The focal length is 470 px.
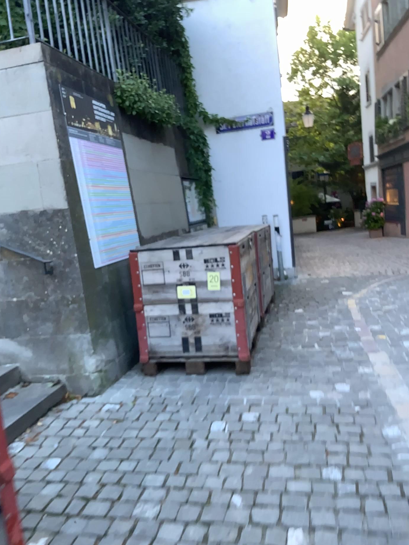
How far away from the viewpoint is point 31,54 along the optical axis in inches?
123

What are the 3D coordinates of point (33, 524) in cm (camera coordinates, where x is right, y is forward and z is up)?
(-71, 196, -105)

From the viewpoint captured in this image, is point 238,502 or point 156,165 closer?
point 238,502

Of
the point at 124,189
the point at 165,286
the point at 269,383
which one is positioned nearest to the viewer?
the point at 269,383

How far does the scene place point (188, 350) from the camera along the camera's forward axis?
3453mm

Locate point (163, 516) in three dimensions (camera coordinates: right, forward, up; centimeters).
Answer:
(-17, 193, -99)

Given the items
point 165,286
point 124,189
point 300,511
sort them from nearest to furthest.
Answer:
point 300,511 < point 165,286 < point 124,189

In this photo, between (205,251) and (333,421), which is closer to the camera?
(333,421)

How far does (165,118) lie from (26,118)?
2.07 m

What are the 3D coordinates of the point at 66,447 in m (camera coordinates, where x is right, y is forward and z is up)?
(-0.75, 2.56, -0.95)

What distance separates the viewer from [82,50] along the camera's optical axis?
154 inches

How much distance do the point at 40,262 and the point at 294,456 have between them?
206cm

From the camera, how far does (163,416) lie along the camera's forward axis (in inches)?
111

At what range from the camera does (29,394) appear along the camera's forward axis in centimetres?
309

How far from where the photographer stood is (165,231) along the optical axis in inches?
192

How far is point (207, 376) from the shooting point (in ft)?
11.2

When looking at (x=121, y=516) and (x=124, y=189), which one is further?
(x=124, y=189)

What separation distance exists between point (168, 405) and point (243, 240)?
1.32 metres

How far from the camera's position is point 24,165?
10.4 ft

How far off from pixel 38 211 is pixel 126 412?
4.79ft

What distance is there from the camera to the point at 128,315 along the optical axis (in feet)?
11.9

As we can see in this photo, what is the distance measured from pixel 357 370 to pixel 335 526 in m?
1.62

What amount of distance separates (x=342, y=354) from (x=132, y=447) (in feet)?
6.09
